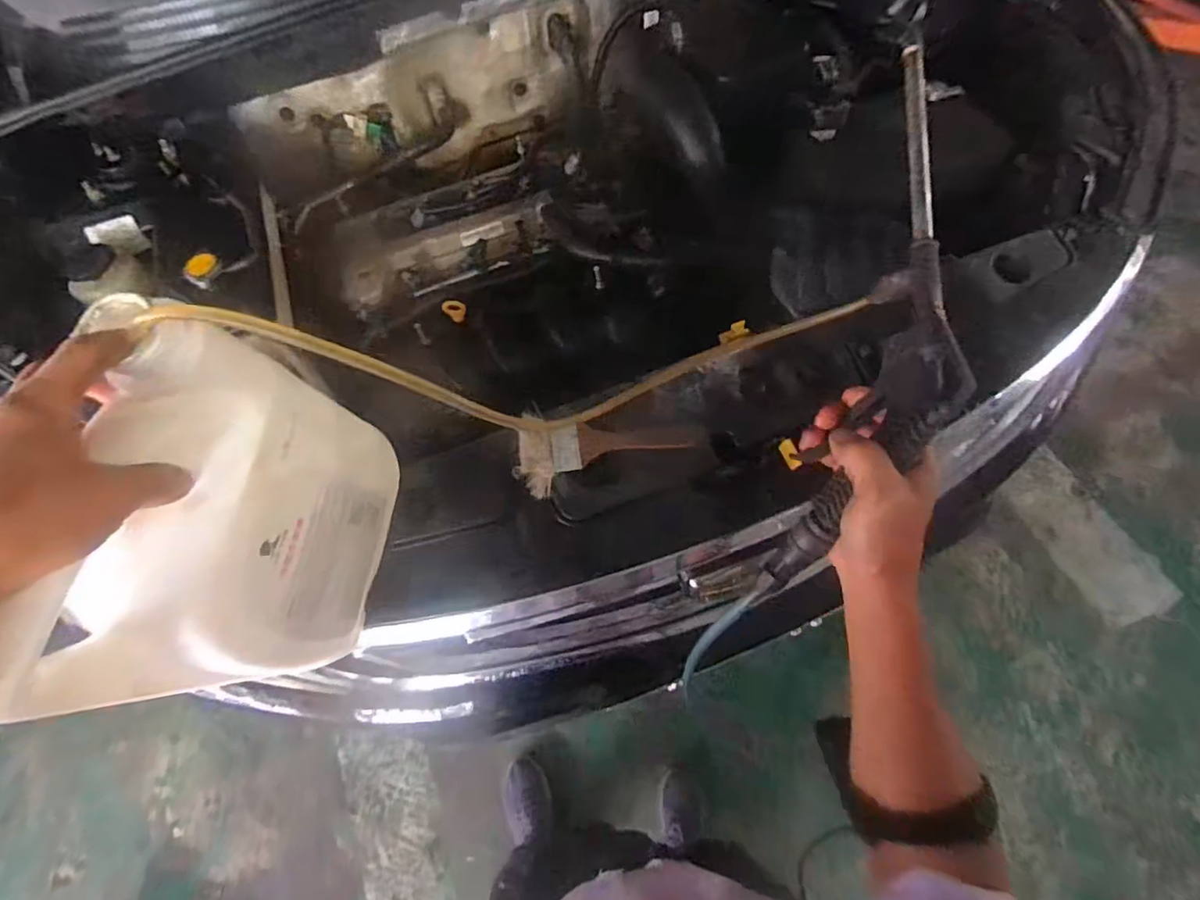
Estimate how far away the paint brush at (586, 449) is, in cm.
55.9
